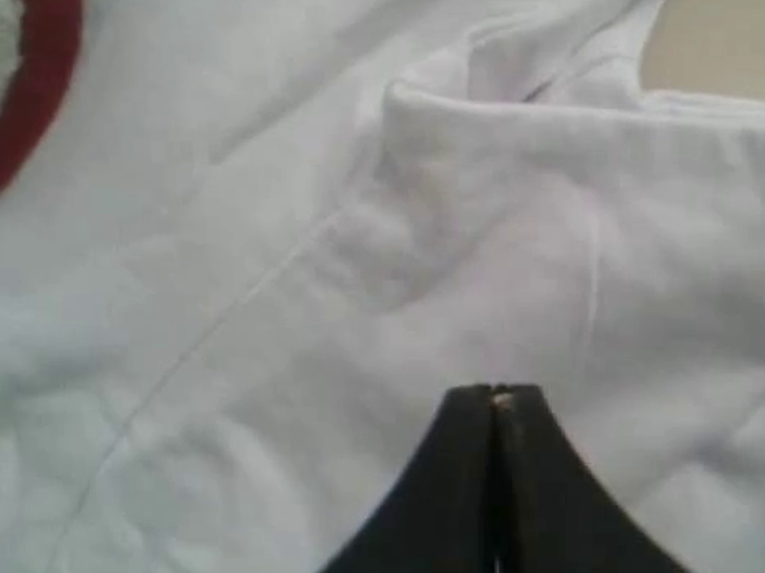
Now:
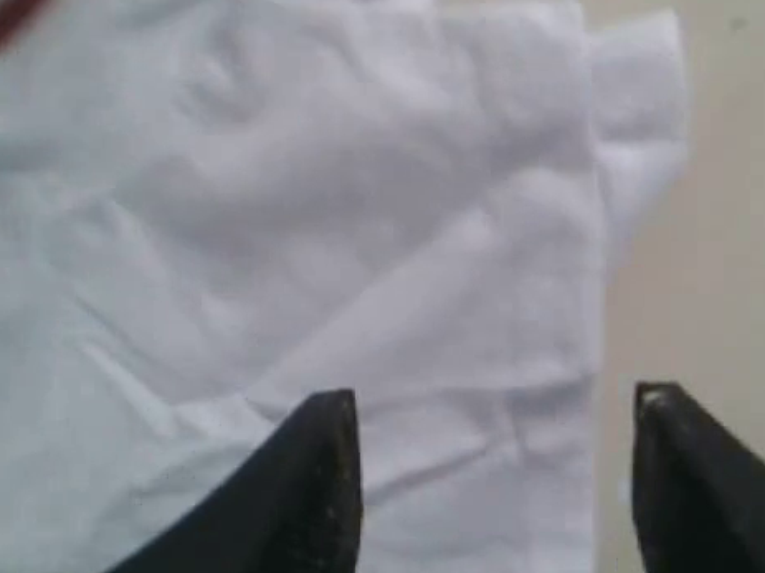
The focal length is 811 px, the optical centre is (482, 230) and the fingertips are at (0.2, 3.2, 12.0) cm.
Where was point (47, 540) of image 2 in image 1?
out of view
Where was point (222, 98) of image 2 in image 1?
[392, 260]
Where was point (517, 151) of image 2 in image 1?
out of view
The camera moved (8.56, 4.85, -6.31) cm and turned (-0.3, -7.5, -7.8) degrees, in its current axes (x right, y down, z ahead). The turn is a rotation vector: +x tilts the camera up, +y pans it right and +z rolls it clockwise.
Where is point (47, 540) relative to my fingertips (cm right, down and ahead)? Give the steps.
In image 1: out of view, so can't triangulate
Estimated depth ≈ 25.0 cm
Right of the camera ≈ -13.2 cm
Down from the camera ≈ 9.4 cm
Offset = (right, down, depth) − fingertips = (-13.2, 9.4, 25.0) − (0.2, 3.2, 12.0) = (-13.4, 6.2, 13.0) cm
If I closed now, would that point be between the fingertips? no
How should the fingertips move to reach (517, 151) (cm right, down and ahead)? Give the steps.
In image 1: out of view, so can't triangulate
Estimated depth ≈ 22.8 cm
Right of the camera = (x − centre x) × depth ÷ focal length = (517 − 482) × 22.8 ÷ 811 = 1.0 cm
Down from the camera = (y − centre y) × depth ÷ focal length = (151 − 230) × 22.8 ÷ 811 = -2.2 cm
Offset = (right, down, depth) − fingertips = (1.0, -2.2, 22.8) − (0.2, 3.2, 12.0) = (0.8, -5.4, 10.8) cm
If I closed now, would that point be between the fingertips? no
